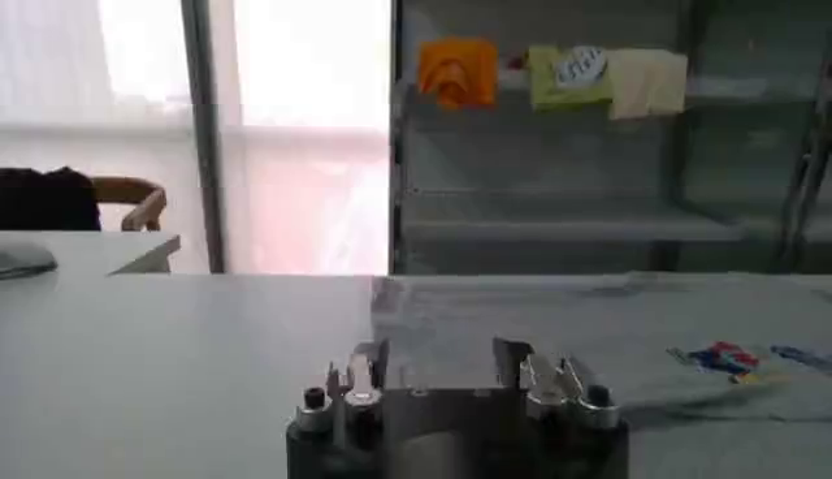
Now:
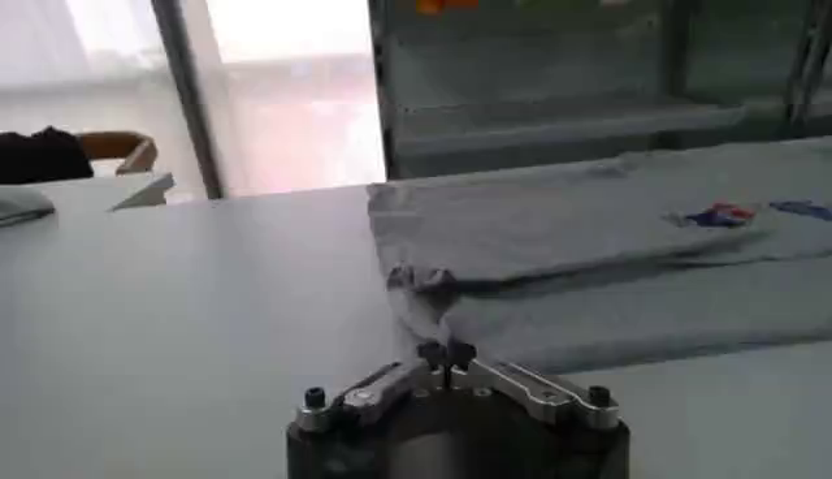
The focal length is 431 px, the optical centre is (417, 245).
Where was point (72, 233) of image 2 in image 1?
[70, 296]
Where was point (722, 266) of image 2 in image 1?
[730, 422]
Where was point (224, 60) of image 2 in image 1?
[245, 122]
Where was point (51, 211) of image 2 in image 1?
[53, 268]
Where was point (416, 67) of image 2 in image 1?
[429, 151]
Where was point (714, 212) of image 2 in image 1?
[717, 353]
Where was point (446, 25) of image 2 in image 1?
[461, 116]
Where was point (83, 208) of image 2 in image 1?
[86, 267]
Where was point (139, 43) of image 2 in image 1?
[170, 99]
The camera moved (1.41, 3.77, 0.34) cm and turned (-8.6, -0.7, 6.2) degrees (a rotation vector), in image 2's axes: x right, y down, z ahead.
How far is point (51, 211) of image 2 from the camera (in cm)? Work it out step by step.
In image 1: (53, 268)
Lens distortion: small
Without the rotation = (53, 268) rotated by (8.6, 0.7, -6.2) degrees = (64, 242)
Shift in y = 242 - 211 = 31 px
Pixels from centre = 242 - 245 = -3 px
Depth = (focal length × move down - pixels from centre × move ahead) / shift = (431 × 3.77 - (-3) × 0.34) / 31 = (1624.87 - (-1.02)) / 31 = 1625.89 / 31 = 52.4 cm
